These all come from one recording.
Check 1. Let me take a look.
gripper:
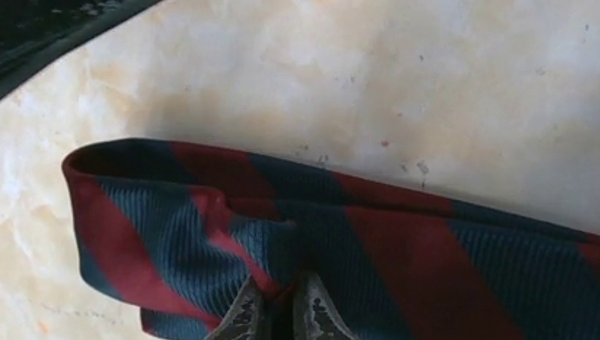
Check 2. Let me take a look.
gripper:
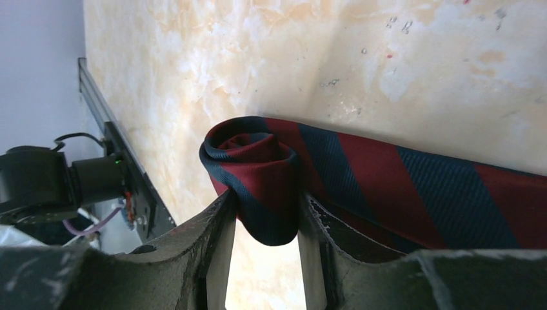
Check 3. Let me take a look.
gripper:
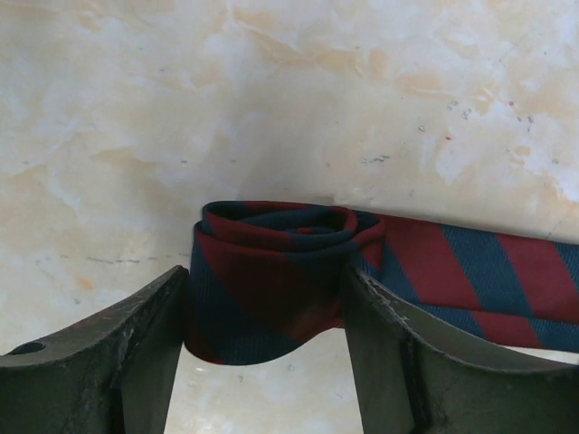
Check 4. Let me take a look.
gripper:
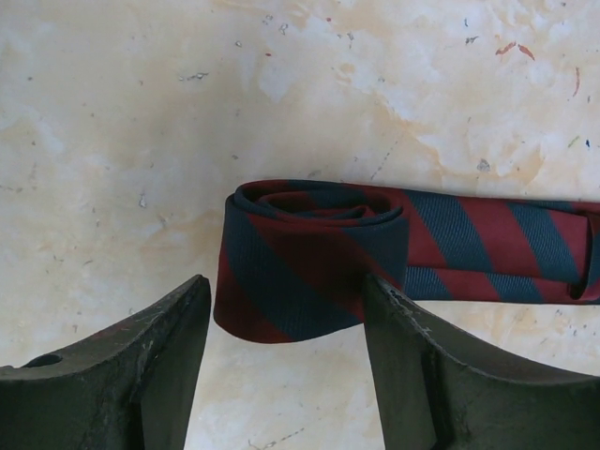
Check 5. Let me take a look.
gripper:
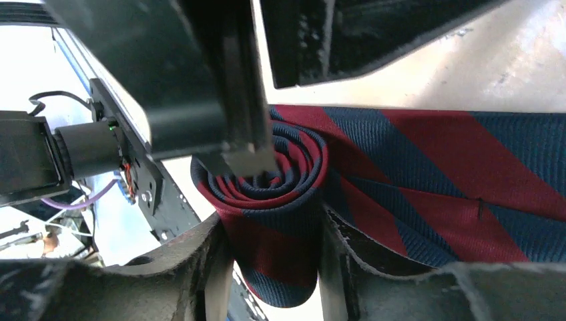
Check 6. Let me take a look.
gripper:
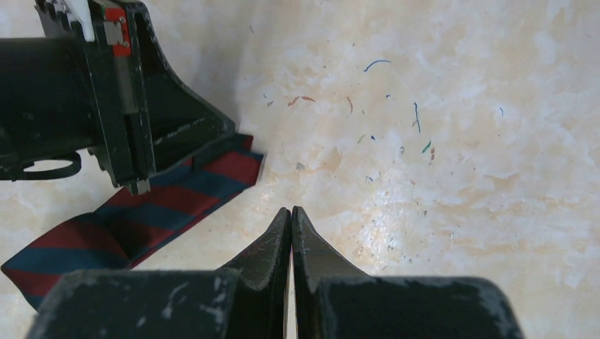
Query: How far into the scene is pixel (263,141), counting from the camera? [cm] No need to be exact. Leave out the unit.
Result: 26
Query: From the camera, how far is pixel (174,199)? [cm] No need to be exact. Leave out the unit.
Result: 26
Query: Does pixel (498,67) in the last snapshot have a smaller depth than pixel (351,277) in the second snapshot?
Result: no
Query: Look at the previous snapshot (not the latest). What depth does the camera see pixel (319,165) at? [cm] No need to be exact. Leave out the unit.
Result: 11
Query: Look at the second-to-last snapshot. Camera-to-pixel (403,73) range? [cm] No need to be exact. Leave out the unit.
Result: 11
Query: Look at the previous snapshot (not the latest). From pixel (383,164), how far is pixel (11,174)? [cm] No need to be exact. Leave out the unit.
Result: 32
